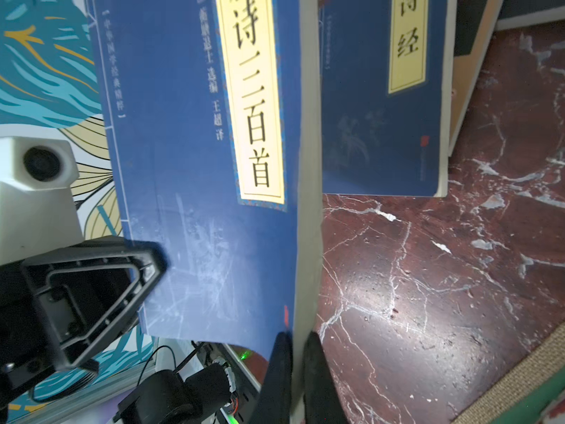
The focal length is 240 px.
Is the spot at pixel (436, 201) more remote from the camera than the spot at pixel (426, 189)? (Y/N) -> Y
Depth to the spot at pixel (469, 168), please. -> Approximately 18.3 cm
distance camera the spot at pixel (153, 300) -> Approximately 14.7 cm
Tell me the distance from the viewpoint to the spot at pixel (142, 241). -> Approximately 14.0 cm
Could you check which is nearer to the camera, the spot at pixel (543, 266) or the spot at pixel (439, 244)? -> The spot at pixel (543, 266)
